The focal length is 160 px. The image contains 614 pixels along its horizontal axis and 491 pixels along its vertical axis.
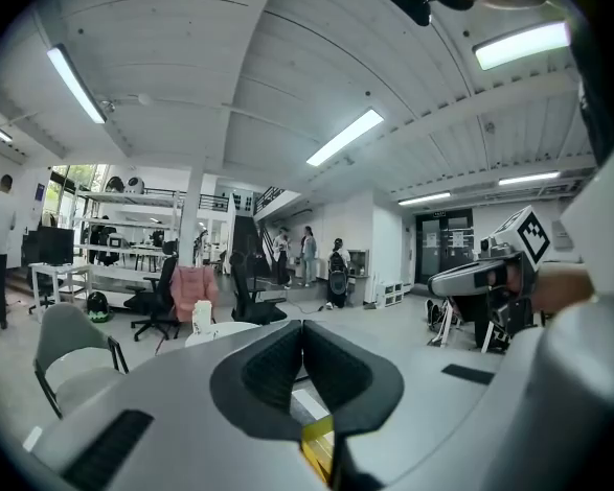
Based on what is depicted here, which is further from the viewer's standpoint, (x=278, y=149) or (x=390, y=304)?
(x=390, y=304)

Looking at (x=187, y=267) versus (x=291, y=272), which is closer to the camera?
(x=187, y=267)

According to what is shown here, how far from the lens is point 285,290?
11.573 ft

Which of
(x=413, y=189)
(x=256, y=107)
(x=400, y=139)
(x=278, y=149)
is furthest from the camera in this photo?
(x=413, y=189)

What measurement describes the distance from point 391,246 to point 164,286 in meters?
4.628

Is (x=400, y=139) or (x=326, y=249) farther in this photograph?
(x=326, y=249)

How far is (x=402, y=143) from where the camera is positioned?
5.984 feet

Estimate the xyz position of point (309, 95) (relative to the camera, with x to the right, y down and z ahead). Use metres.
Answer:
(0.039, -1.671, 1.359)

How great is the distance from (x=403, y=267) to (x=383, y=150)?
3617 mm

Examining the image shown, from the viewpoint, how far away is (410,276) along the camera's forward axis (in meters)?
4.688

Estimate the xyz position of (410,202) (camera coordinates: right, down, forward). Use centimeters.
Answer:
(235.8, -97.5, 318.8)

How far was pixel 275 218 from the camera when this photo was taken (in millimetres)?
5460

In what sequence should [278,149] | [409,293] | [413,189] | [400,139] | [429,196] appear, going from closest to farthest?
[400,139] → [278,149] → [429,196] → [413,189] → [409,293]

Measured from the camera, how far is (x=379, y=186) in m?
3.549

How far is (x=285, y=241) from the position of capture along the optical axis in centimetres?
398.7

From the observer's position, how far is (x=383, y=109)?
143.1 centimetres

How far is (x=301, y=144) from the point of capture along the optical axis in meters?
2.290

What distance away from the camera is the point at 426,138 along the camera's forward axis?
5.688 feet

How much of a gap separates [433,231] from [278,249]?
4.896 m

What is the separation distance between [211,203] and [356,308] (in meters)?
7.803

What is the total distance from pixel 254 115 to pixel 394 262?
4355 millimetres

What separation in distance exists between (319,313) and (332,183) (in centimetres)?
294.6

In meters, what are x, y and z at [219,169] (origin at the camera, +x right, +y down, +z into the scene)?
(-1.717, -1.493, 2.669)
